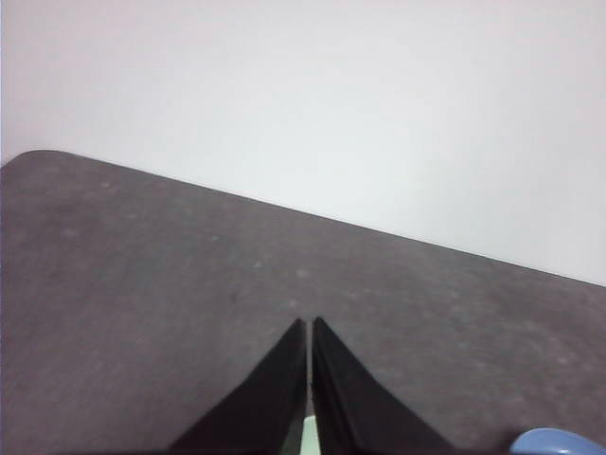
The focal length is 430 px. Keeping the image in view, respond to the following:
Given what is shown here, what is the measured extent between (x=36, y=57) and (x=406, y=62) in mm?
547

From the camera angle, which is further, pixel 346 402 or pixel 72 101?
pixel 72 101

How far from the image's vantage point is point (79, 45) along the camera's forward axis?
61.8 cm

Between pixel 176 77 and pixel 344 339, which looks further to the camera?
pixel 176 77

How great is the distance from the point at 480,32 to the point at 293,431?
2.329 feet

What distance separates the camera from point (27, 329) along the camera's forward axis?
39.9 centimetres

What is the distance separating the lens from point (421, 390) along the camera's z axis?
19.62 inches

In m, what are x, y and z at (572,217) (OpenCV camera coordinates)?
(0.519, -0.021, 0.856)

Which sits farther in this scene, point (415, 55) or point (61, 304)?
point (415, 55)

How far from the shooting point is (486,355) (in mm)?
597

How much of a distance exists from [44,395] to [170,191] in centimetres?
40.4

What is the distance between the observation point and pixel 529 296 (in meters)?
0.804

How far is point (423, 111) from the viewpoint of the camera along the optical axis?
714 mm

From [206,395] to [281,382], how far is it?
1.146ft

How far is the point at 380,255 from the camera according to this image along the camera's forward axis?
75.2cm

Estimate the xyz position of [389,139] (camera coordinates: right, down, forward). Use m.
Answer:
(0.136, -0.151, 0.735)

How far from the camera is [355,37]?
645 mm
